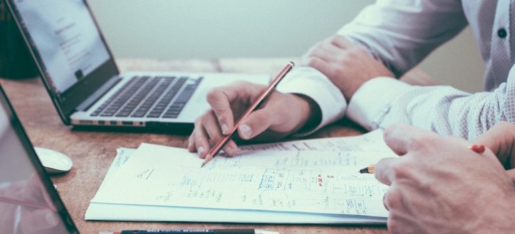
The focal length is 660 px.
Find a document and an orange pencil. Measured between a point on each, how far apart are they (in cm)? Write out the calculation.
Document: at (249, 184), depth ≈ 61.9 cm
Orange pencil: at (247, 112), depth ≈ 69.9 cm
Difference in the image plane ≈ 6.9 cm
Depth difference = 69.9 - 61.9 = 8.0 cm
Distance = √(difference in the image plane² + depth difference²) = √(6.9² + 8.0²) = 10.6 cm
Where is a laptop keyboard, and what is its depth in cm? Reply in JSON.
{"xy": [150, 97], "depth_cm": 82.7}
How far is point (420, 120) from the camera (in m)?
0.731
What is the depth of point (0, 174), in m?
0.514
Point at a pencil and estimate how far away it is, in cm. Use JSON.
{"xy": [471, 147], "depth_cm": 54.5}
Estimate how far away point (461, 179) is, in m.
0.534
